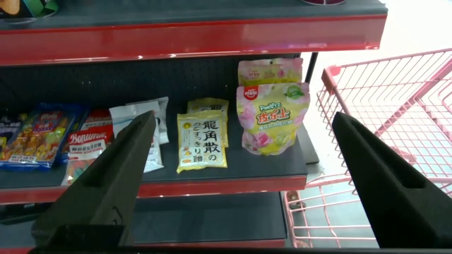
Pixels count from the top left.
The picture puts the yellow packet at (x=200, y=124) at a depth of 67.1 centimeters.
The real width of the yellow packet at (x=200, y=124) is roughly 12.1 centimeters.
